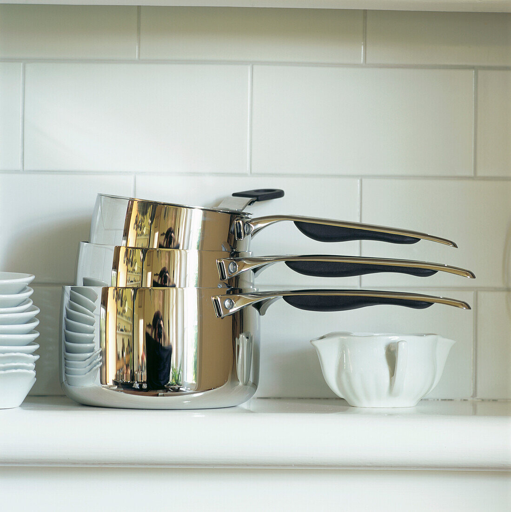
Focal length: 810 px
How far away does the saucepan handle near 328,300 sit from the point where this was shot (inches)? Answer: 30.3 inches
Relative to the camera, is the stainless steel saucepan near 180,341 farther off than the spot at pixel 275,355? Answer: no
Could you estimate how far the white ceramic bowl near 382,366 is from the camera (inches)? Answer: 30.0 inches
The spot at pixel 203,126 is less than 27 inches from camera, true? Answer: no
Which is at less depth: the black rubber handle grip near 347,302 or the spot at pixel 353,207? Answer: the black rubber handle grip near 347,302
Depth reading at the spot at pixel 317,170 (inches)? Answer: 35.8 inches
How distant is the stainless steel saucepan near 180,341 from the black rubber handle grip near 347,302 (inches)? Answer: 6.4 inches
